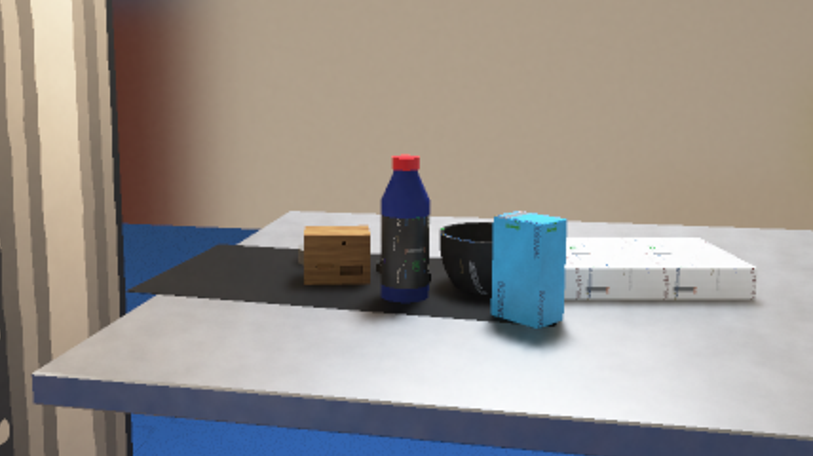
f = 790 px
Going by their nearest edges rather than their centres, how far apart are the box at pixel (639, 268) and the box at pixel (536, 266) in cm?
5.5
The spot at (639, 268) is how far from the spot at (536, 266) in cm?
16.4
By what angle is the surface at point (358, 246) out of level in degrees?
89
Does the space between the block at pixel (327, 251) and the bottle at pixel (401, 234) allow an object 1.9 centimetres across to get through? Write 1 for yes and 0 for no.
1
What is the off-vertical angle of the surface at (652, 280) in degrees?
0
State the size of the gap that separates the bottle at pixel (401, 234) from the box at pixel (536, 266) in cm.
8.3
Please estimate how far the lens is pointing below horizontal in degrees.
12
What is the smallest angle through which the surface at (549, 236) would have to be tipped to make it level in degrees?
90
